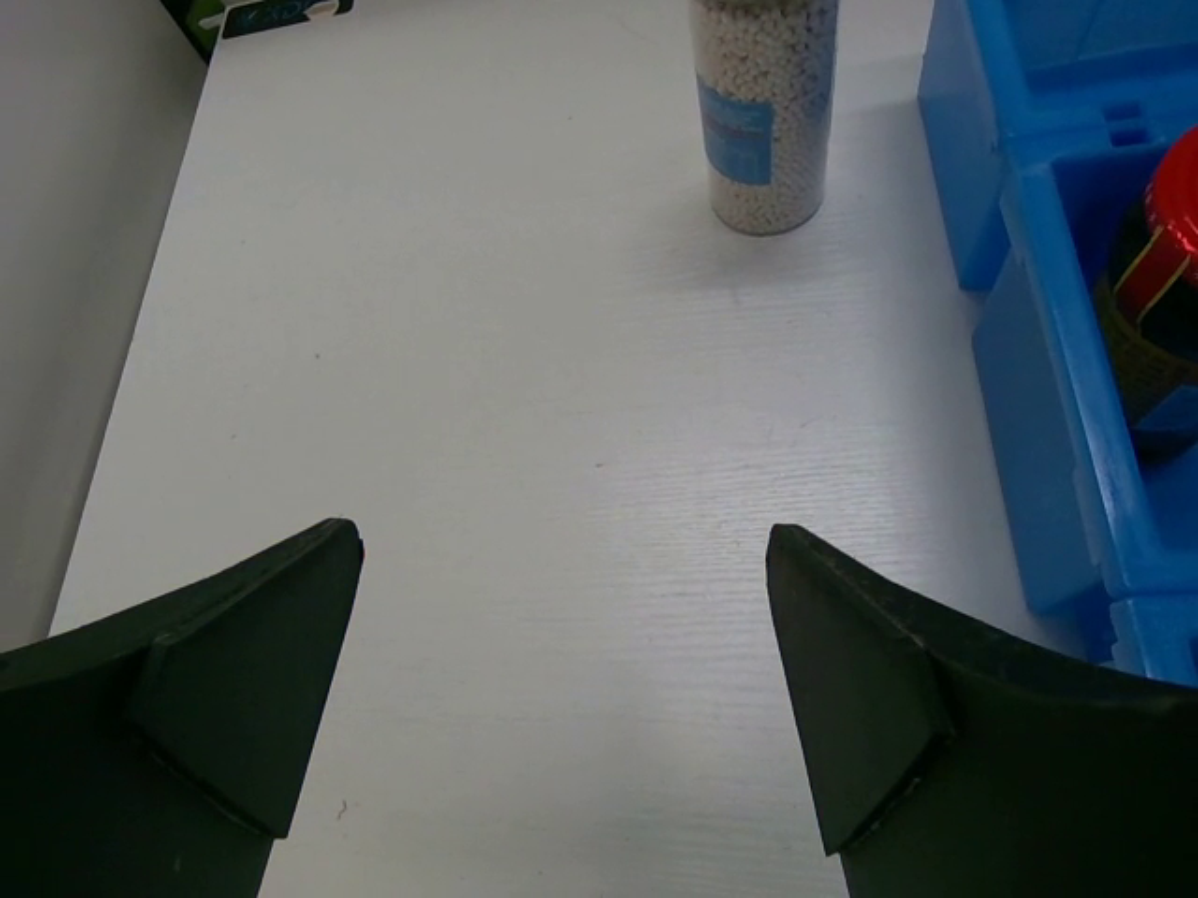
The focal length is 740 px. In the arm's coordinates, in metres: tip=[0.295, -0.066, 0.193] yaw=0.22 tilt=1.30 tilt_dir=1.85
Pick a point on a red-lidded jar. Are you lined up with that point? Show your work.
Red-lidded jar: pixel (1146, 294)
Going straight down, the gripper lands at: (656, 665)
Offset right in the picture ≈ 0.160 m
Offset up in the picture ≈ 0.086 m
Picture right, in the arm's axes = (cos(yaw), sin(yaw)) = (cos(0.22), sin(0.22)) = (0.976, 0.218)
Picture up, in the arm's axes = (-sin(yaw), cos(yaw)) = (-0.218, 0.976)
Move = offset right · picture right + offset up · picture up = 0.160 · (0.976, 0.218) + 0.086 · (-0.218, 0.976) = (0.137, 0.119) m
Goal = tip + move = (0.295, -0.066) + (0.137, 0.119) = (0.432, 0.053) m
Distance to move = √(0.137² + 0.119²) = 0.181 m
Lined up (within 0.02 m)? 0.181 ≥ 0.02, so no
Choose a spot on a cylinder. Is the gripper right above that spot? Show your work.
Cylinder: pixel (762, 51)
Going straight down, the gripper lands at: (656, 665)
Offset right in the picture ≈ 0.060 m
Offset up in the picture ≈ 0.211 m
Picture right, in the arm's axes = (cos(yaw), sin(yaw)) = (cos(0.22), sin(0.22)) = (0.976, 0.218)
Picture up, in the arm's axes = (-sin(yaw), cos(yaw)) = (-0.218, 0.976)
Move = offset right · picture right + offset up · picture up = 0.060 · (0.976, 0.218) + 0.211 · (-0.218, 0.976) = (0.013, 0.219) m
Goal = tip + move = (0.295, -0.066) + (0.013, 0.219) = (0.308, 0.153) m
Distance to move = √(0.013² + 0.219²) = 0.219 m
Lined up (within 0.02 m)? 0.219 ≥ 0.02, so no
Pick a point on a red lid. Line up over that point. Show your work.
Red lid: pixel (1174, 219)
Going straight down, the gripper lands at: (656, 665)
Offset right in the picture ≈ 0.158 m
Offset up in the picture ≈ 0.095 m
Picture right, in the arm's axes = (cos(yaw), sin(yaw)) = (cos(0.22), sin(0.22)) = (0.976, 0.218)
Picture up, in the arm's axes = (-sin(yaw), cos(yaw)) = (-0.218, 0.976)
Move = offset right · picture right + offset up · picture up = 0.158 · (0.976, 0.218) + 0.095 · (-0.218, 0.976) = (0.133, 0.127) m
Goal = tip + move = (0.295, -0.066) + (0.133, 0.127) = (0.428, 0.061) m
Distance to move = √(0.133² + 0.127²) = 0.184 m
Lined up before moving (within 0.02 m)? 0.184 ≥ 0.02, so no
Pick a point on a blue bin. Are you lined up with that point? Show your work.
Blue bin: pixel (1095, 75)
Going straight down, the gripper lands at: (656, 665)
Offset right in the picture ≈ 0.235 m
Offset up in the picture ≈ 0.284 m
Picture right, in the arm's axes = (cos(yaw), sin(yaw)) = (cos(0.22), sin(0.22)) = (0.976, 0.218)
Picture up, in the arm's axes = (-sin(yaw), cos(yaw)) = (-0.218, 0.976)
Move = offset right · picture right + offset up · picture up = 0.235 · (0.976, 0.218) + 0.284 · (-0.218, 0.976) = (0.167, 0.328) m
Goal = tip + move = (0.295, -0.066) + (0.167, 0.328) = (0.462, 0.262) m
Distance to move = √(0.167² + 0.328²) = 0.368 m
Lined up (within 0.02 m)? 0.368 ≥ 0.02, so no
